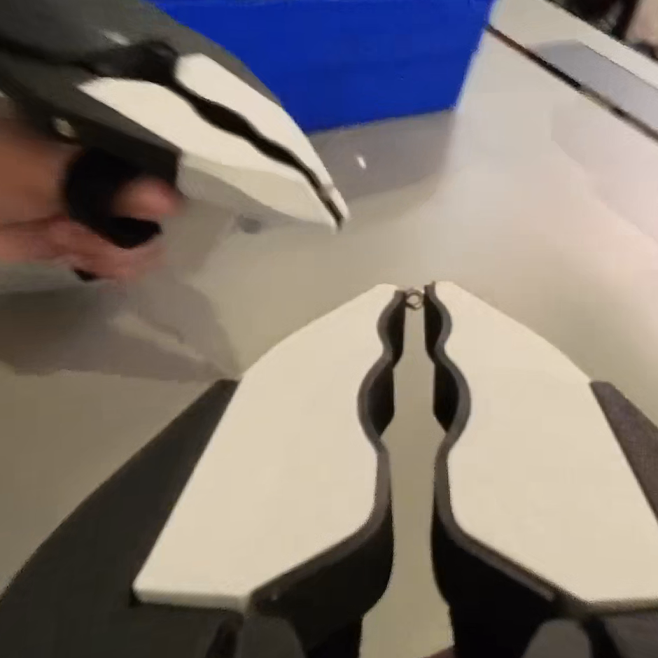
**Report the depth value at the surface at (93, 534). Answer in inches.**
about 3.0 in

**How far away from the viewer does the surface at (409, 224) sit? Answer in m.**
about 0.386 m

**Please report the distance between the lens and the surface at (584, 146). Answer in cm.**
about 48.5 cm

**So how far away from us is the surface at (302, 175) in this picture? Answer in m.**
about 0.211 m

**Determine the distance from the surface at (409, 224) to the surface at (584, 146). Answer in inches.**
about 8.9 in

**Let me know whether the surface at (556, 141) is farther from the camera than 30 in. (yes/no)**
no

